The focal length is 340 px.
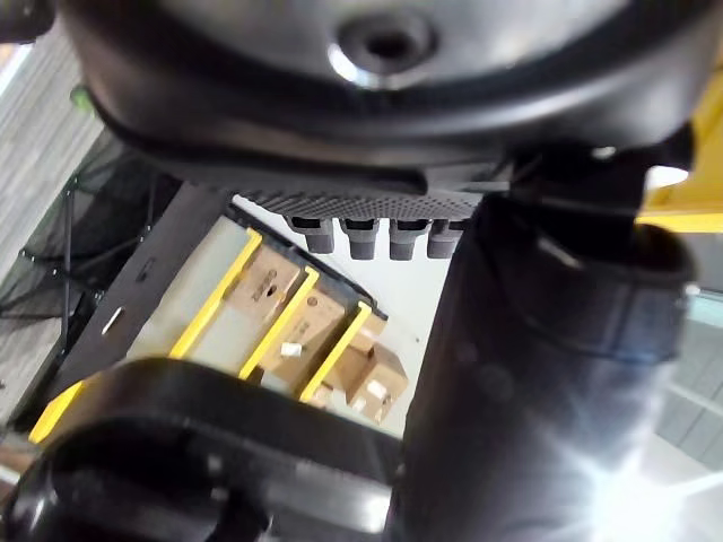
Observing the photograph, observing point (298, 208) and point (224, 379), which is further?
point (224, 379)

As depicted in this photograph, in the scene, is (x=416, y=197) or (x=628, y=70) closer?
(x=628, y=70)

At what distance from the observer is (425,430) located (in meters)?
0.07

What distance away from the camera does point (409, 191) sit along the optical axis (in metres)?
0.06

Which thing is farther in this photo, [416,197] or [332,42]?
[416,197]

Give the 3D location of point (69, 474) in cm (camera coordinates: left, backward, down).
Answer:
(12.2, -13.2, 7.2)

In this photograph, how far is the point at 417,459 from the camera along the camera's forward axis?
7.3 cm

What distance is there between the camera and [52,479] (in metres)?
0.13

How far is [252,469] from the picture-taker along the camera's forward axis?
15.5 cm

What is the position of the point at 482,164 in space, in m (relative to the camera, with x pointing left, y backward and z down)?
(-0.016, -0.051, -0.019)

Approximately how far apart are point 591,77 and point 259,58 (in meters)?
0.04

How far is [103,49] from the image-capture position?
0.04m

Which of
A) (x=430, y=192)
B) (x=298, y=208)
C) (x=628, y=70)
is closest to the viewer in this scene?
(x=628, y=70)

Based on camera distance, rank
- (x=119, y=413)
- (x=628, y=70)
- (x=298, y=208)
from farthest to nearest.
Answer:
1. (x=119, y=413)
2. (x=298, y=208)
3. (x=628, y=70)

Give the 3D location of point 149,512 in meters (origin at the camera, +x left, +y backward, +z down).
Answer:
(0.094, -0.140, 0.090)

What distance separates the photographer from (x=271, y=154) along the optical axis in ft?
0.17

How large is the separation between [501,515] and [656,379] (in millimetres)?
36

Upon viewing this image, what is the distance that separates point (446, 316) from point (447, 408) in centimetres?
1.7

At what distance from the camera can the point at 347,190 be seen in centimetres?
6.2

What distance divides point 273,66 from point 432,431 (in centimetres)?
6.6

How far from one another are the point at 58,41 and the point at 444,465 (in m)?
1.49

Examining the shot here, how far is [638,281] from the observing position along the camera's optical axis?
44mm
